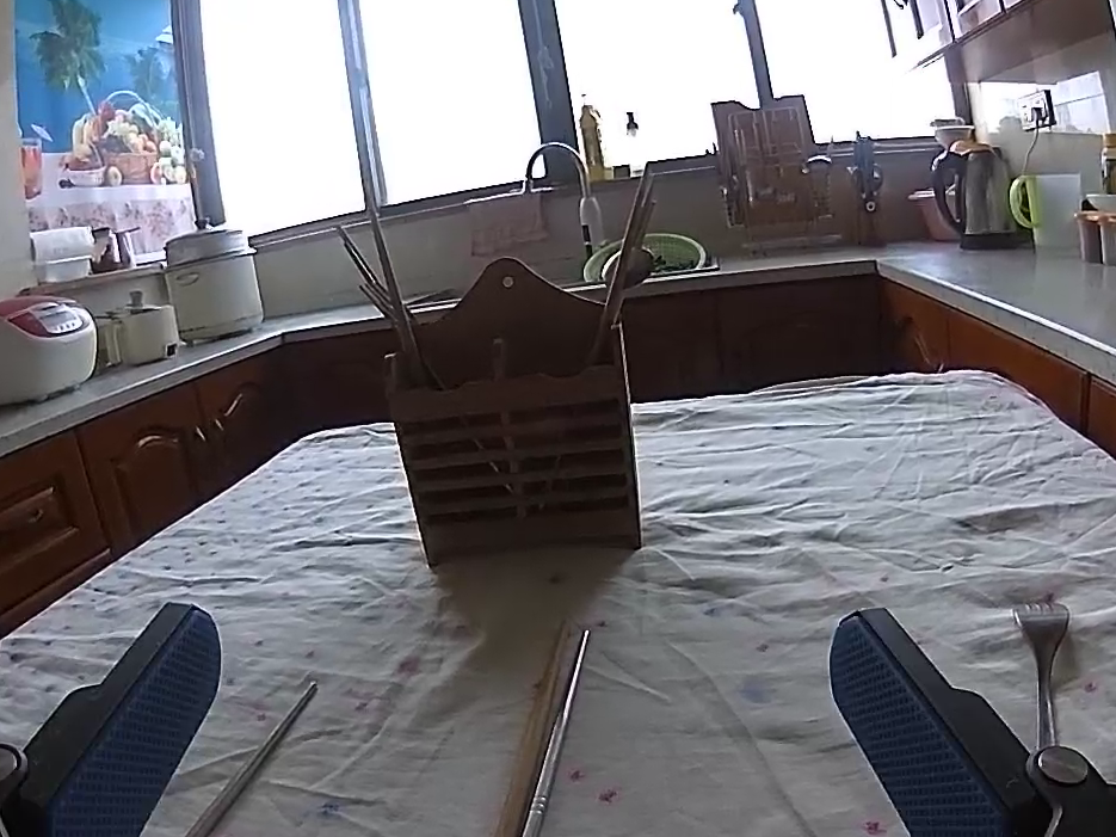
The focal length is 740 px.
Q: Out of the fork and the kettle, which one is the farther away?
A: the kettle
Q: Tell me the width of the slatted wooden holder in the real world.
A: 5.7 in
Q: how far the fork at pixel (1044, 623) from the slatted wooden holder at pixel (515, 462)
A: 12.4 in
